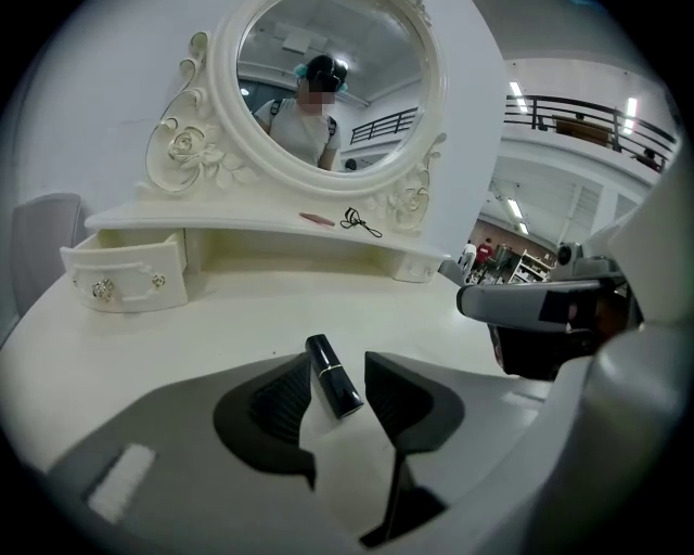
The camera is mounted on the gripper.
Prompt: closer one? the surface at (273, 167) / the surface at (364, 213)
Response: The surface at (273, 167).

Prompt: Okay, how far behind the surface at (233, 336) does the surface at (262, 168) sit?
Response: 96 millimeters.

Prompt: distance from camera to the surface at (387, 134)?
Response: 3462 millimeters.

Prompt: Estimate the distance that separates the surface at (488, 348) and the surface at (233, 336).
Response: 417 millimeters.

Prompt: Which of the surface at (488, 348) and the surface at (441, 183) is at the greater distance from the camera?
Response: The surface at (441, 183).

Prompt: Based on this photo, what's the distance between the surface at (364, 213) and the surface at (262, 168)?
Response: 236 millimeters.

